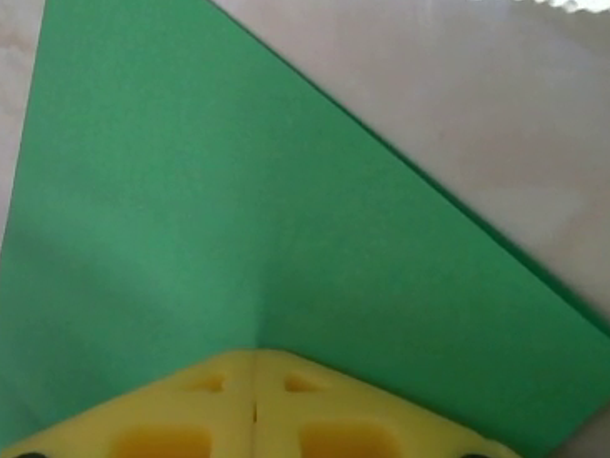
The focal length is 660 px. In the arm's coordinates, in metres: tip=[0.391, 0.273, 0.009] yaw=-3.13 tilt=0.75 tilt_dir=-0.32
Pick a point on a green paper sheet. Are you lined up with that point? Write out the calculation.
Green paper sheet: at (205, 210)
Going straight down, the gripper lands at: (267, 377)
Gap right in the image ≈ -0.011 m
Gap up in the image ≈ 0.024 m
Image right, in the arm's axes = (cos(yaw), sin(yaw)) = (cos(-3.13), sin(-3.13)) = (-1.000, -0.012)
Image up, in the arm's axes = (-sin(yaw), cos(yaw)) = (0.012, -1.000)
Move = gap right × image right + gap up × image up = -0.011 × (-1.000, -0.012) + 0.024 × (0.012, -1.000) = (0.011, -0.024) m
Target = tip + move = (0.391, 0.273) + (0.011, -0.024) = (0.402, 0.249) m
Distance to move = √(0.011² + (-0.024)²) = 0.026 m
Lined up (within 0.02 m)? 0.026 ≥ 0.02, so no
